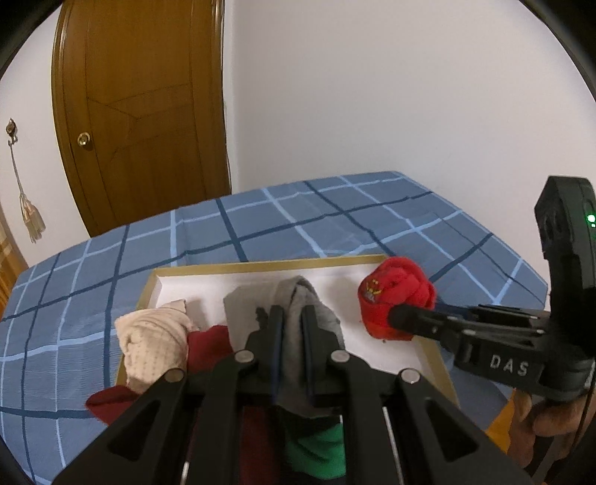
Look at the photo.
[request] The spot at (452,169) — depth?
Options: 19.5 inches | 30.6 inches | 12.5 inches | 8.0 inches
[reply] 19.5 inches
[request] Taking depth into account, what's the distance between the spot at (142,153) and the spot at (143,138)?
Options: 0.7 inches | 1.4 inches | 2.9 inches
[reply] 2.9 inches
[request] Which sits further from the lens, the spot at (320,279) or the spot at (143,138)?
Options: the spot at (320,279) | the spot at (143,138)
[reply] the spot at (143,138)
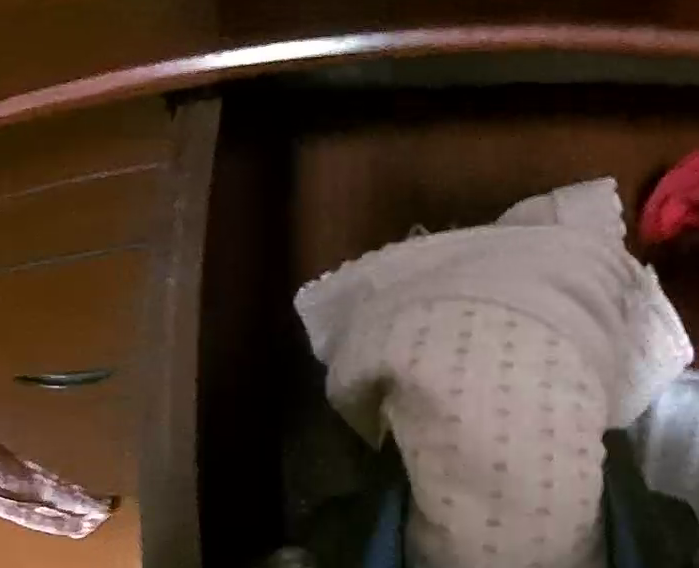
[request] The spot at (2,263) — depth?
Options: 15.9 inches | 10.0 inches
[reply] 10.0 inches
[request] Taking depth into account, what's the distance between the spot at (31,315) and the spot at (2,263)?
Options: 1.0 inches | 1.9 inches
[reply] 1.9 inches
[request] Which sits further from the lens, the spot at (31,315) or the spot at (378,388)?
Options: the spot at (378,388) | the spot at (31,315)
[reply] the spot at (31,315)
